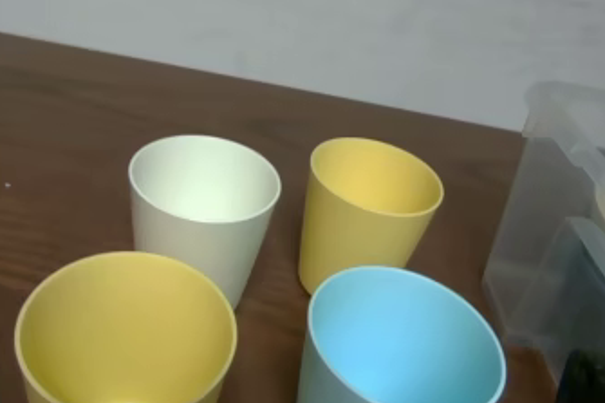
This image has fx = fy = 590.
**Question:** Which half of the frame is the worse place to drop a tool that must not touch the blue cup at (x=403, y=364), left or right?
A: right
B: left
**Answer:** A

**Question:** Swinging the camera left or right: which one points it more away from the blue cup at (x=403, y=364)?
A: left
B: right
**Answer:** A

